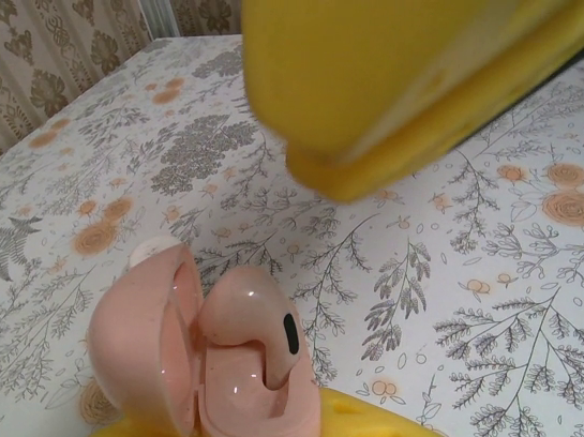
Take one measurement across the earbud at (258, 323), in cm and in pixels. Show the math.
Actual size ~ 2.0 cm
Edges: (213, 288), (299, 355)
Size in pixels = sqrt((299 - 213)**2 + (355 - 288)**2) = 109 px
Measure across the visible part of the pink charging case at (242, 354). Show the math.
Actual size ~ 3.2 cm
Edges: (171, 434), (290, 302)
Size in pixels = sqrt((290 - 171)**2 + (434 - 302)**2) = 178 px
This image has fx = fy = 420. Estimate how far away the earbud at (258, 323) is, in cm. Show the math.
Distance = focal length * actual size / size in pixels = 420 * 2.0 / 109 = 7.7 cm
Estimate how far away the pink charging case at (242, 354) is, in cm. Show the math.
Distance = focal length * actual size / size in pixels = 420 * 3.2 / 178 = 7.6 cm
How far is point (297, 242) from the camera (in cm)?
34.1
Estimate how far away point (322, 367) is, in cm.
26.2
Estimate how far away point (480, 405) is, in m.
0.227
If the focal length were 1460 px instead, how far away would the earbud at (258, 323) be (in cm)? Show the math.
Distance = focal length * actual size / size in pixels = 1460 * 2.0 / 109 = 26.8 cm
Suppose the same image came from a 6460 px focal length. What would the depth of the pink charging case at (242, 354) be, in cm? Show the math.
Distance = focal length * actual size / size in pixels = 6460 * 3.2 / 178 = 116.1 cm
